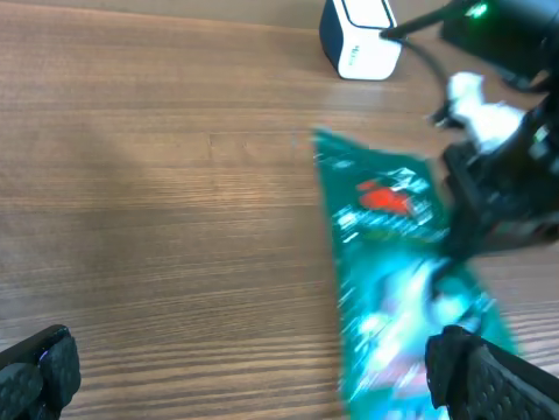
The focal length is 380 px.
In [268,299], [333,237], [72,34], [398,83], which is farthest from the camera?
[398,83]

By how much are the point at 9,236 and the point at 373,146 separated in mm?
362

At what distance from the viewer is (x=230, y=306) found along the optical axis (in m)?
0.270

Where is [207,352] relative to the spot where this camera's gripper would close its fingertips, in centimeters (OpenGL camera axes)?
(-4.1, -6.0, -15.0)

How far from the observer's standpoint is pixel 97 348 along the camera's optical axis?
0.757 feet

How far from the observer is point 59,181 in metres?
0.309

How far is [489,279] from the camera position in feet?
1.123

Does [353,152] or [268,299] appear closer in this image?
[268,299]

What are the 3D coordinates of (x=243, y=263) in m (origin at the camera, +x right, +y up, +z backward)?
(-0.028, -0.042, -0.297)

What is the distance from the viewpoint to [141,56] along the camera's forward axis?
463mm

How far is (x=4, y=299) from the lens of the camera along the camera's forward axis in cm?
23.6

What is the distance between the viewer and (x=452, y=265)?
0.318 m

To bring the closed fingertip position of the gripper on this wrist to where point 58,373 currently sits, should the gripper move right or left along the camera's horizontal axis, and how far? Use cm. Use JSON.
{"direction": "left", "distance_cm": 4.5}

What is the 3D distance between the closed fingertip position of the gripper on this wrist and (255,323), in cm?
17.8

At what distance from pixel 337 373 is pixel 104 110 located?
0.331m

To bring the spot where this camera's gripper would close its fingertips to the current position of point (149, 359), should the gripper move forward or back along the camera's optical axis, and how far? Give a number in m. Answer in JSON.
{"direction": "forward", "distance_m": 0.139}

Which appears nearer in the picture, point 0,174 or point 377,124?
point 0,174

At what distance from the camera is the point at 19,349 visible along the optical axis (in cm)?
7.4

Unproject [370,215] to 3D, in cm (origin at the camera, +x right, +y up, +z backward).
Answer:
(8.0, -0.5, -34.0)

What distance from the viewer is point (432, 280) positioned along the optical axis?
304 mm

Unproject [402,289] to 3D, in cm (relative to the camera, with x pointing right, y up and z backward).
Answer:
(9.2, -6.0, -29.0)

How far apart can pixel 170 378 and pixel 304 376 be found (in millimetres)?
86

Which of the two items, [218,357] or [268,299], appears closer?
[218,357]

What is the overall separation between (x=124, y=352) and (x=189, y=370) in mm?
43

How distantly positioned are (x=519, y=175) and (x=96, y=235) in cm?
29.3

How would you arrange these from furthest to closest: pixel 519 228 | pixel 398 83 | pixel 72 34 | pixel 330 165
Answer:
1. pixel 398 83
2. pixel 72 34
3. pixel 330 165
4. pixel 519 228

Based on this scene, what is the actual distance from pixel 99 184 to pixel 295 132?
0.213 meters
